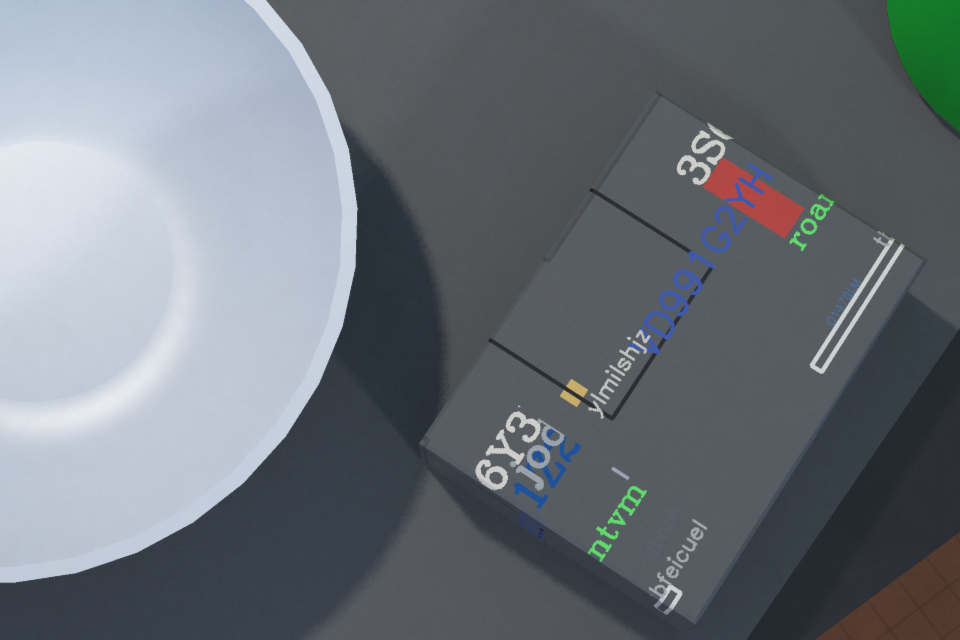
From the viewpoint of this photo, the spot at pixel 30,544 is 17.1in away.
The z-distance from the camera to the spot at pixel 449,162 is 18.8in.
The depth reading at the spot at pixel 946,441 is 18.4in.
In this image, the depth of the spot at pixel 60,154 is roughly 18.7in.
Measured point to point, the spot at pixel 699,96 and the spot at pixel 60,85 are 5.4in apart.
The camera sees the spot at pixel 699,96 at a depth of 18.9in.
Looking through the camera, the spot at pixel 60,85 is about 18.7in away.
